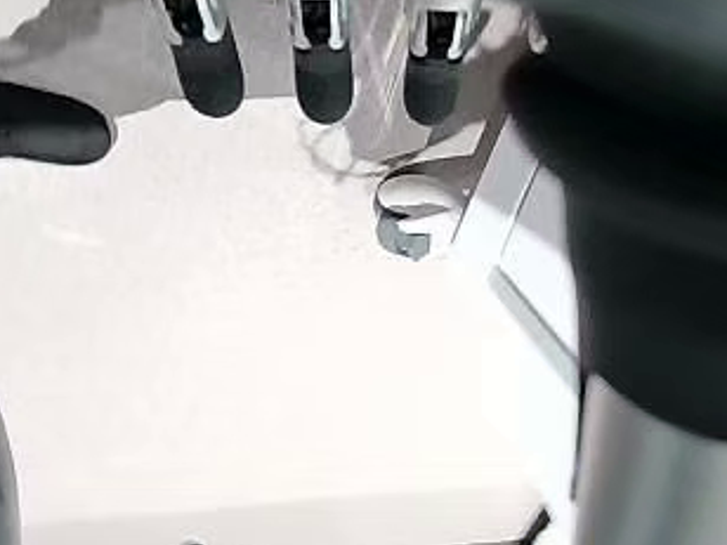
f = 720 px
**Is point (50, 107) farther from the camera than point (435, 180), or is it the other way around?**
point (435, 180)

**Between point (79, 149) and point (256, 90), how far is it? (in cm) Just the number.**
18.6

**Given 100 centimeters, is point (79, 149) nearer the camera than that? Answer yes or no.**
yes

